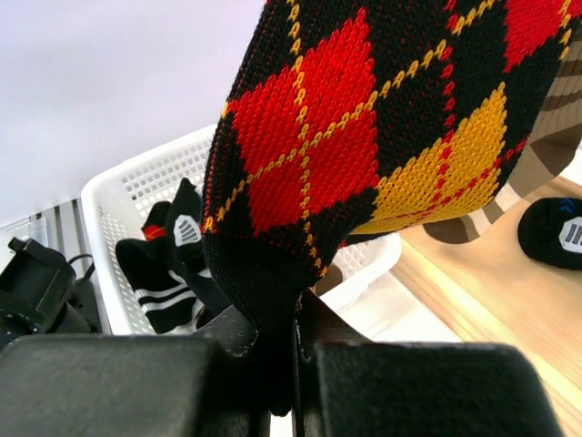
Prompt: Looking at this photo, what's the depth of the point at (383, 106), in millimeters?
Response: Roughly 77 millimeters from the viewpoint.

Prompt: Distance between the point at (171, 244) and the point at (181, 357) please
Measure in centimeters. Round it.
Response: Approximately 46 centimeters.

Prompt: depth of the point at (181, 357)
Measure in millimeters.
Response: 33 millimeters from the camera.

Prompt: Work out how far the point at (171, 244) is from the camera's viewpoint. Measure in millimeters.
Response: Its depth is about 464 millimeters.

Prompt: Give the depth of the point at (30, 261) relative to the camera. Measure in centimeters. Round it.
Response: Looks like 32 centimeters.

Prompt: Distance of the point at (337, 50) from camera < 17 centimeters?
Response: Yes

